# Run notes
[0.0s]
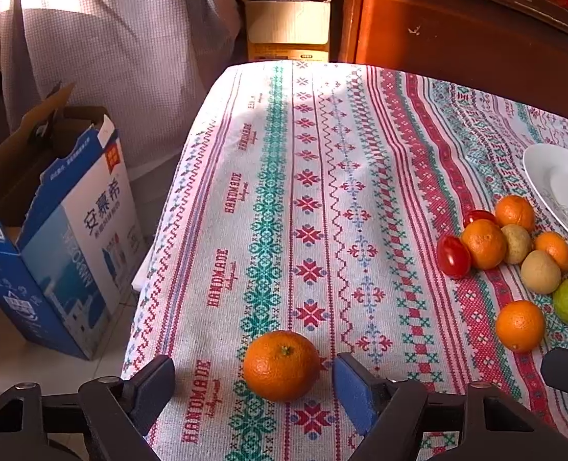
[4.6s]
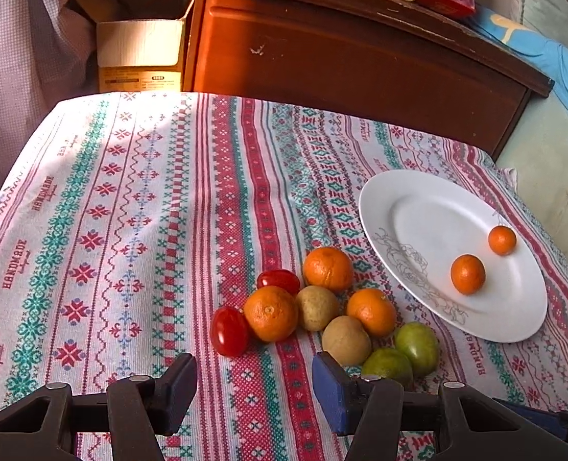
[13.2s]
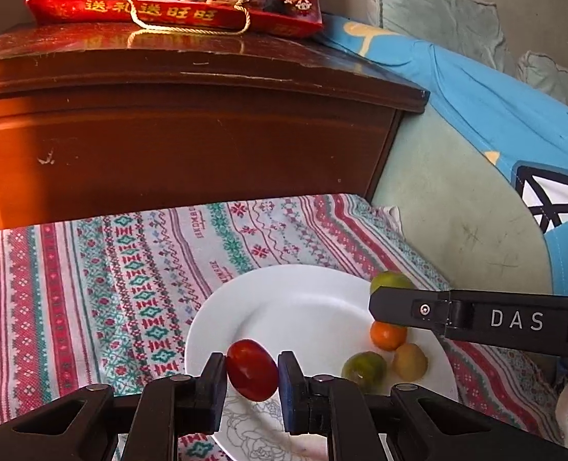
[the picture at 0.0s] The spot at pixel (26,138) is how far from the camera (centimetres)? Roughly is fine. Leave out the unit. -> 39
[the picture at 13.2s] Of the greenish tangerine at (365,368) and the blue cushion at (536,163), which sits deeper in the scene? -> blue cushion
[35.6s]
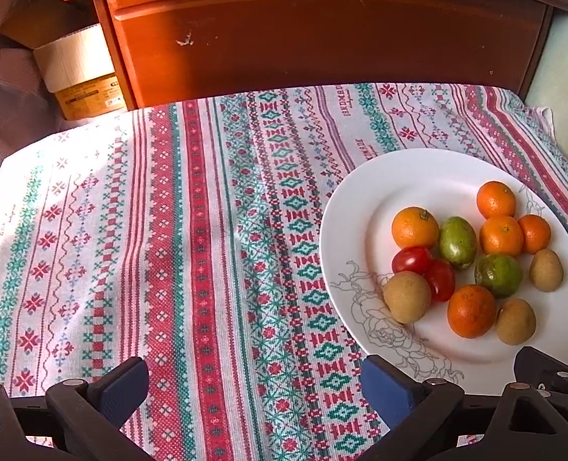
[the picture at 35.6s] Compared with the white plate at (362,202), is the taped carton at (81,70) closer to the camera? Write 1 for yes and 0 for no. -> 0
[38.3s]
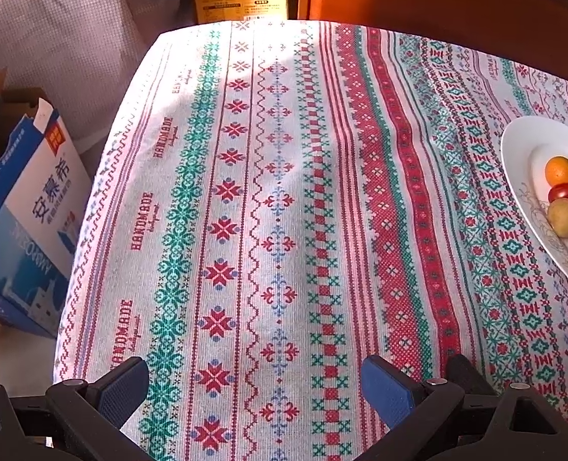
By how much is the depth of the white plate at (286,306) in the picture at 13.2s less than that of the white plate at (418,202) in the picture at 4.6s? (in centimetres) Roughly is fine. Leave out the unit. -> 6
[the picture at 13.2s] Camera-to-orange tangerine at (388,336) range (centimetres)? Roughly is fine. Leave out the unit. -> 27
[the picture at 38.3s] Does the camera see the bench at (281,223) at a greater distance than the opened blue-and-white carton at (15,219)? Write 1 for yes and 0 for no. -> 0
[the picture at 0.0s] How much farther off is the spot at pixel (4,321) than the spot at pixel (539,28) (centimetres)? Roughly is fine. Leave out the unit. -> 15
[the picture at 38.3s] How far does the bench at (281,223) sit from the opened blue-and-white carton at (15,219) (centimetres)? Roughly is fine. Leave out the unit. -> 33
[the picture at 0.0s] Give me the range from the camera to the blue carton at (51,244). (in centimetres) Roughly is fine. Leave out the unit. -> 37
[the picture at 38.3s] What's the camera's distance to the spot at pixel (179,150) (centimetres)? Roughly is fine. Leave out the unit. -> 25
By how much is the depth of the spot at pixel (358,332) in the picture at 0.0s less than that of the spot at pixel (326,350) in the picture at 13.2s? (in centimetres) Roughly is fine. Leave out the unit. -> 9
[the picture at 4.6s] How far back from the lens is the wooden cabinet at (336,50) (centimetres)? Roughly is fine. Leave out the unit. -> 39
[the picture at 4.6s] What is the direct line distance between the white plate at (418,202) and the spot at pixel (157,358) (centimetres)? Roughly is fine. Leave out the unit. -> 27
